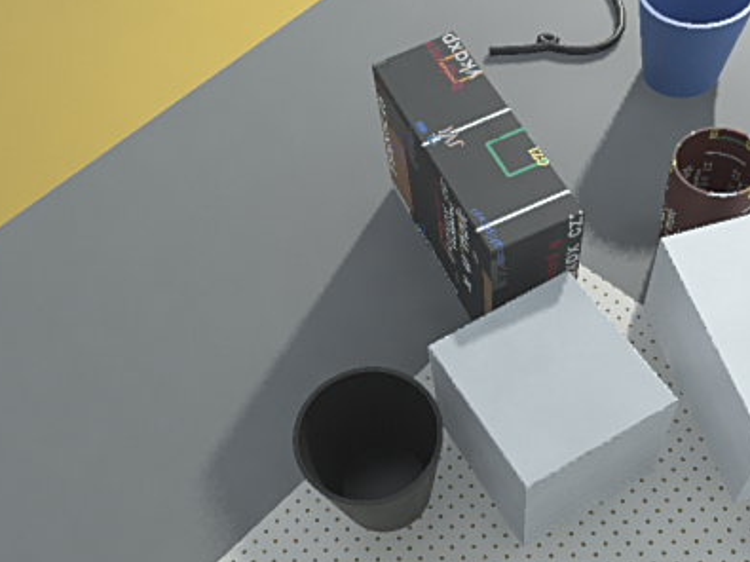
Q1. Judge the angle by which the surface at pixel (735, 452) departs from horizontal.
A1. 90°

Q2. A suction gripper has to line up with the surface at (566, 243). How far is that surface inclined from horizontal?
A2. 90°

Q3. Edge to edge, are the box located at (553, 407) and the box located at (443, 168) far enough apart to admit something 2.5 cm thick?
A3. No

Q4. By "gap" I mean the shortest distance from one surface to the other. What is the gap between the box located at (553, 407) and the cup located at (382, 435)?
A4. 1.0 cm

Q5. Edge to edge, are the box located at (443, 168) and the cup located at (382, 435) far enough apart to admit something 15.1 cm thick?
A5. No

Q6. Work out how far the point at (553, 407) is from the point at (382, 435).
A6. 12.8 cm

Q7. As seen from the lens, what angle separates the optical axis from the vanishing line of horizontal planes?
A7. 55°

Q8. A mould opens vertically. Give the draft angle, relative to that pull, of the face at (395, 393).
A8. 9°

